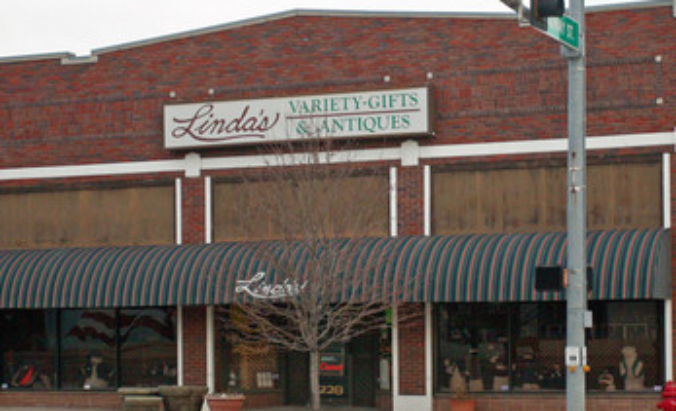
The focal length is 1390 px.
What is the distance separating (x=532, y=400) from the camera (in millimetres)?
25601

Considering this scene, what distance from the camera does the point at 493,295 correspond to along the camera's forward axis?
24798 mm

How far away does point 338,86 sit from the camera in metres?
27.4

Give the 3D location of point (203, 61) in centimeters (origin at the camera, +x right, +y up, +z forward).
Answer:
(-275, 296, 2880)

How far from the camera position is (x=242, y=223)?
1113 inches

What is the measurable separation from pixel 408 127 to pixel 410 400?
5227 mm

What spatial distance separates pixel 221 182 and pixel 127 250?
2.42 meters

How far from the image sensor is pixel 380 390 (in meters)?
27.8

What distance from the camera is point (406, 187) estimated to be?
26.8 m

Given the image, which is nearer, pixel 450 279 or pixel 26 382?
pixel 450 279

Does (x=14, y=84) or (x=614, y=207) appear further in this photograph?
(x=14, y=84)

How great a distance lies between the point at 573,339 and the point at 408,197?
19.8ft

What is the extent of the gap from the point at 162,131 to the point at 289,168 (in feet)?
14.4

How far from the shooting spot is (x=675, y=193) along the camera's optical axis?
80.6ft

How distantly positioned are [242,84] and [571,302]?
375 inches

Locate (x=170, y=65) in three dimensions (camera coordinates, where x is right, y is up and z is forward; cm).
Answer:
(-346, 291, 2912)

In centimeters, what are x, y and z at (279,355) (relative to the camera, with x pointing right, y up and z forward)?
(-120, -311, 2893)

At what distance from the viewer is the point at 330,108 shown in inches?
1075

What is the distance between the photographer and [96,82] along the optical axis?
2993 centimetres

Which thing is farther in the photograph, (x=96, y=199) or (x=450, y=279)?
(x=96, y=199)

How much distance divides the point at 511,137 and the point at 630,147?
2.30 m
